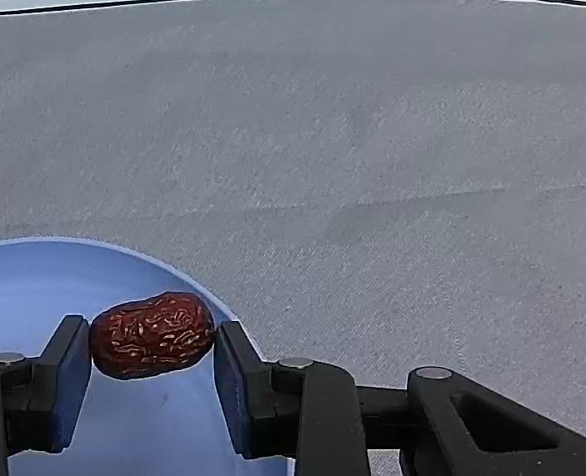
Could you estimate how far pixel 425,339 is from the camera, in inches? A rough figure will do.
11in

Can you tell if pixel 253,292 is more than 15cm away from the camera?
Yes

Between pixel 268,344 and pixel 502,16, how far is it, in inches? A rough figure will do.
13in

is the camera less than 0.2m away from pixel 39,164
No

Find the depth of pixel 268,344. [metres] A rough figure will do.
0.26m

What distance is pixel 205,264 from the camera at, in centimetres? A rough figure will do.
29cm

